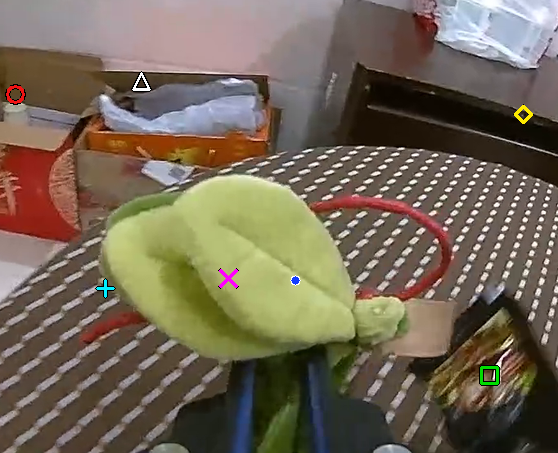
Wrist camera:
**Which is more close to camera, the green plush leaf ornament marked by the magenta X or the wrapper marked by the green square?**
green plush leaf ornament

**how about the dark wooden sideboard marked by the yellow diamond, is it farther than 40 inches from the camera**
no

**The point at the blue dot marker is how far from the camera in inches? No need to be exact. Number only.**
4

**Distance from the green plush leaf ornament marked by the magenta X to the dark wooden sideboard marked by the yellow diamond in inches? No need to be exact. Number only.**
28

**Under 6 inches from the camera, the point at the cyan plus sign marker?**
no

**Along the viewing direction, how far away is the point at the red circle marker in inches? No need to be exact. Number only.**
43

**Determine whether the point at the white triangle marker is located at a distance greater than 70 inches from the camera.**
no

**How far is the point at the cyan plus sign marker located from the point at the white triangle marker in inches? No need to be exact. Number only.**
31

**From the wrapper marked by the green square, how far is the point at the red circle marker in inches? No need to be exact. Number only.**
49

